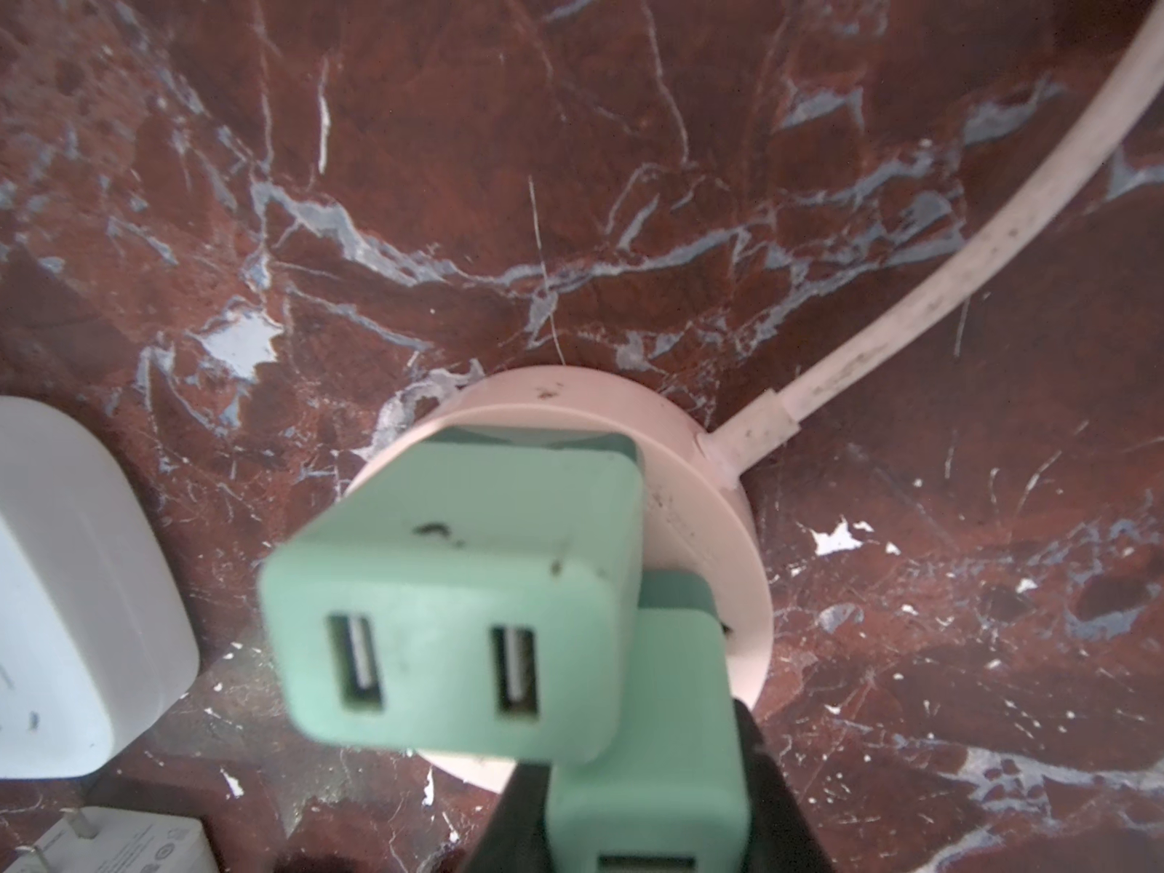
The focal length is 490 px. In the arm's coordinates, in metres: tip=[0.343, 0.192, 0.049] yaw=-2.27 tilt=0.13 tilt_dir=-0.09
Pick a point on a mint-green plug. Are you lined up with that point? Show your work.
Mint-green plug: at (676, 682)
Where the gripper would land: (645, 572)
Error right in the image ≈ 0.007 m
Error up in the image ≈ 0.021 m, ignoring height (the point only appears below the landing spot because of the viewpoint)
Image right, in the arm's axes = (cos(yaw), sin(yaw)) = (cos(-2.27), sin(-2.27)) = (-0.644, -0.765)
Image up, in the arm's axes = (-sin(yaw), cos(yaw)) = (0.765, -0.644)
Move = error right × image right + error up × image up = 0.007 × (-0.644, -0.765) + 0.021 × (0.765, -0.644) = (0.012, -0.019) m
Target = tip + move = (0.343, 0.192) + (0.012, -0.019) = (0.355, 0.173) m
Length of the move = √(0.012² + (-0.019)²) = 0.022 m
Lined up (within 0.02 m)? 0.022 ≥ 0.02, so no
